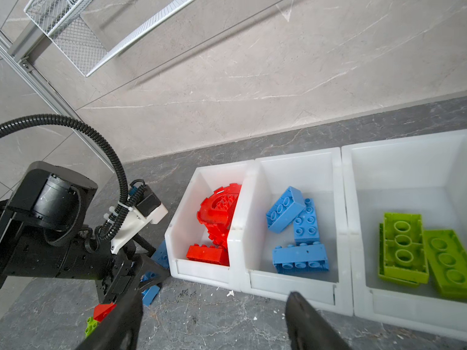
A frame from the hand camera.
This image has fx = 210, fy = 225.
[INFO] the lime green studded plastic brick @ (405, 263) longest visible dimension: 0.07m
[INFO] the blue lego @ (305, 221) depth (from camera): 0.28m
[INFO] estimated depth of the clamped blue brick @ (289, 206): 0.28m
